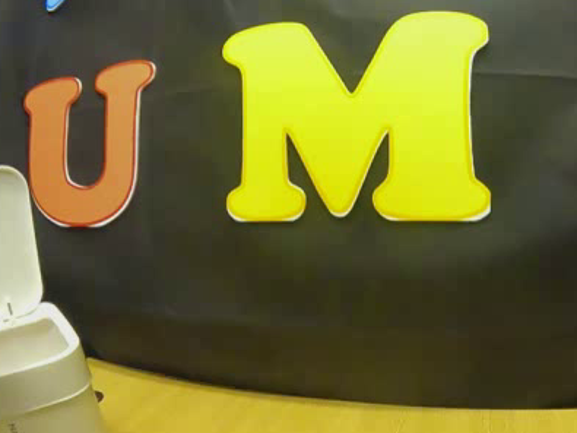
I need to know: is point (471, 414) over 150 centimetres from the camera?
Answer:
No.
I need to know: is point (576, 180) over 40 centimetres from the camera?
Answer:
Yes.
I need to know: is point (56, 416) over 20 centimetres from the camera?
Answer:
Yes.
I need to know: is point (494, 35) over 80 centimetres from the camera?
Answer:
No.
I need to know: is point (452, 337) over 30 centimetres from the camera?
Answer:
Yes.
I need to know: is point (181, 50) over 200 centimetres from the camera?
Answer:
No.
